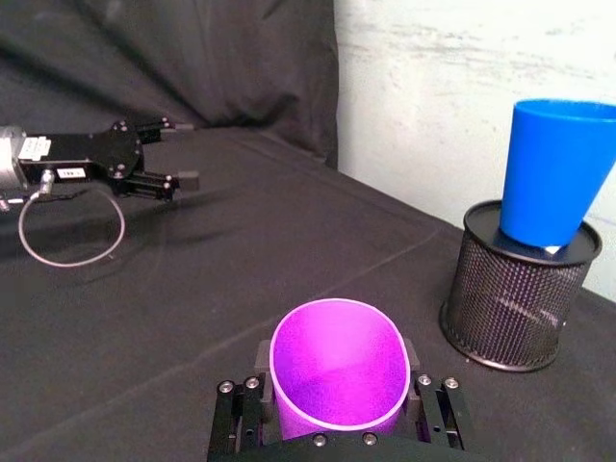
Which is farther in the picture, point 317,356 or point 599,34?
point 599,34

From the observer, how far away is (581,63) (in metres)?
0.524

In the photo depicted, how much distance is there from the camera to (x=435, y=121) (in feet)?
2.501

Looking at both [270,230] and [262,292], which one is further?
[270,230]

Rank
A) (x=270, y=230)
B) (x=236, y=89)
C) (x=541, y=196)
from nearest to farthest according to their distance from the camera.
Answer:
(x=541, y=196) < (x=270, y=230) < (x=236, y=89)

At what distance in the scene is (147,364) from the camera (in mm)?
282

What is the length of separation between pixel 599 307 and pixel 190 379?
0.344 m

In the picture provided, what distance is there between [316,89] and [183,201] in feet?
1.382

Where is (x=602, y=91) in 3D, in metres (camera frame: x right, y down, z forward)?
(0.403, -0.191, 0.515)

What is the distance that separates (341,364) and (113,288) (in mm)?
273

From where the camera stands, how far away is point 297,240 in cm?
43.5

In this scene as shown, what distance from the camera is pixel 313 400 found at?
177mm

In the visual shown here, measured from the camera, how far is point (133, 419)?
9.59 inches

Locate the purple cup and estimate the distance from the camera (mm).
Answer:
(336, 371), 175 mm

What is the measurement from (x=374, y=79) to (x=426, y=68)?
15.4 cm

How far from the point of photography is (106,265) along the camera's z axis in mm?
392

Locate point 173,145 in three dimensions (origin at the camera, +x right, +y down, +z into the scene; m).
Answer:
(-0.261, -0.168, 0.740)

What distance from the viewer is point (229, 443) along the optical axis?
12.1 cm
